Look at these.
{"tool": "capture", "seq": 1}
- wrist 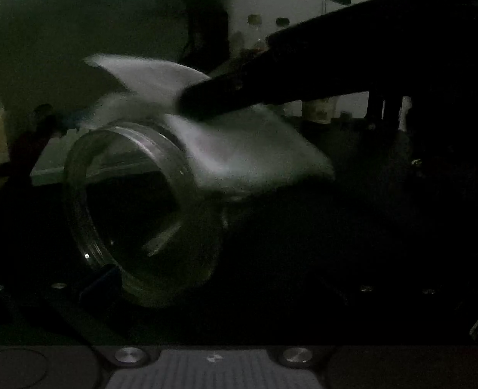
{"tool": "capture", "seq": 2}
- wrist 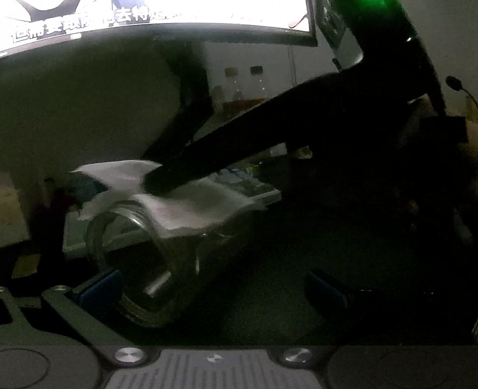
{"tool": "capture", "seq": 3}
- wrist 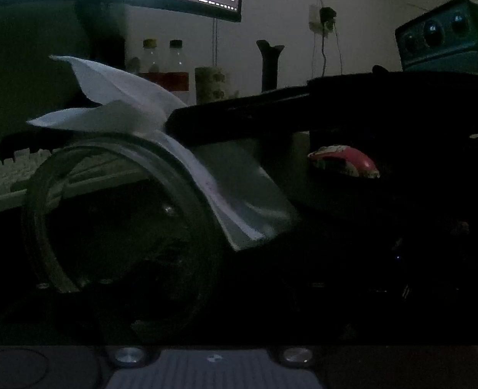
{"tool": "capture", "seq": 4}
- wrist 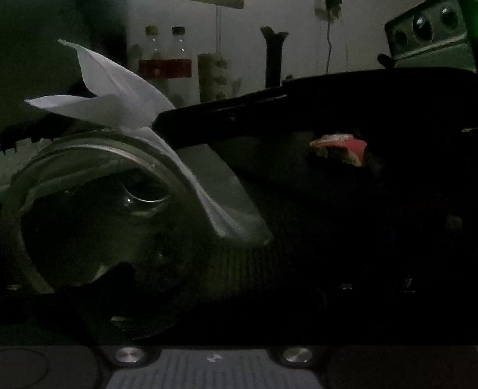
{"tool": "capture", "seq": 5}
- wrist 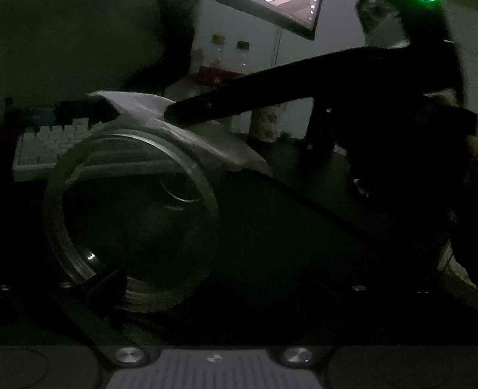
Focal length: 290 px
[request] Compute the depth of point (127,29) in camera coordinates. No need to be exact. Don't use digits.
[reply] five hundred two millimetres
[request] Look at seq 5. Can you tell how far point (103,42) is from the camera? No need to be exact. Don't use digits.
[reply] four hundred eighty-four millimetres
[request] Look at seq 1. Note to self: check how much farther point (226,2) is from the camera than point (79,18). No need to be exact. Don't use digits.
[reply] ninety-eight millimetres
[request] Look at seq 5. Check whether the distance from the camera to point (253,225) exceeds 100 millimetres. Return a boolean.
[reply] true
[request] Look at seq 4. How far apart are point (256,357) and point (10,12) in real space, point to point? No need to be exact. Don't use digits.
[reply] six hundred forty-three millimetres
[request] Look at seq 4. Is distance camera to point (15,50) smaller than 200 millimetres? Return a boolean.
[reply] false
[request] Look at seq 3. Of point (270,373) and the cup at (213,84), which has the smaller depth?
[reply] point (270,373)
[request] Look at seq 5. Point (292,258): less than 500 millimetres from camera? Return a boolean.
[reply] true
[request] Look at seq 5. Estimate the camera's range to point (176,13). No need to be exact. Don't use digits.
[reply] five hundred thirty-eight millimetres
